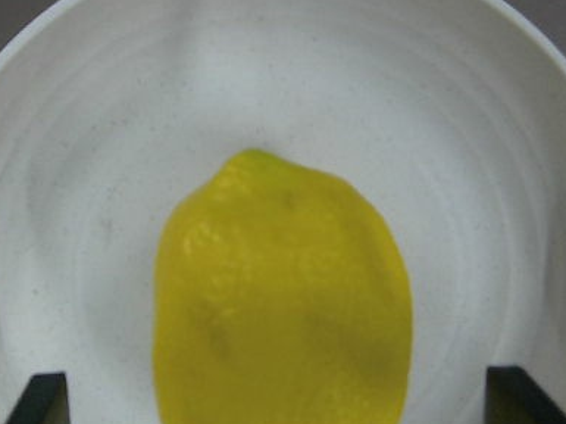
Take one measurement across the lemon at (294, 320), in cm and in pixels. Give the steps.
Real size ~ 5.8 cm
Endpoints: (155, 320), (410, 320)
Size in pixels = 410 - 155 = 255 px
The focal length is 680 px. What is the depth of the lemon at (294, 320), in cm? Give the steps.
Depth = focal length * real size / size in pixels = 680 * 5.8 / 255 = 15.5 cm
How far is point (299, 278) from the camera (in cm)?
14.4
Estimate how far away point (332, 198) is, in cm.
15.2
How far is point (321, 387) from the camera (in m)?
0.144
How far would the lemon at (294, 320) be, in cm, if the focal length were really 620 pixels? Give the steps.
Depth = focal length * real size / size in pixels = 620 * 5.8 / 255 = 14.1 cm
